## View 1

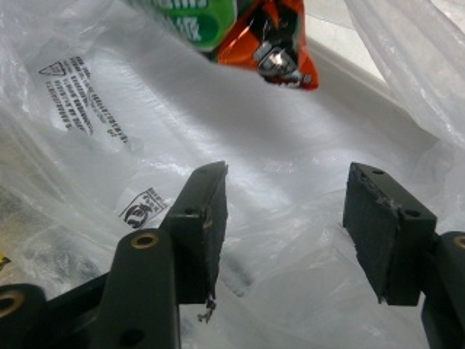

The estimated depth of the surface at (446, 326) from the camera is 0.06 m.
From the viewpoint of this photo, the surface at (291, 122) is 0.20 m away.
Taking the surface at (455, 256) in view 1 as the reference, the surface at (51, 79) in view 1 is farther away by 0.16 m.
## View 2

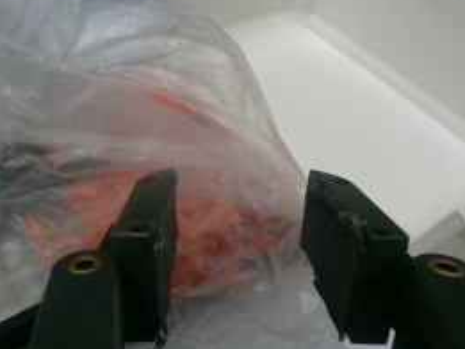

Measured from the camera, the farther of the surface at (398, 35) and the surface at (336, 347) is the surface at (398, 35).
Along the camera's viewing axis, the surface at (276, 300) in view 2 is 0.20 m out.
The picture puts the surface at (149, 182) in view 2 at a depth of 0.10 m.
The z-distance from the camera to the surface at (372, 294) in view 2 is 0.08 m.
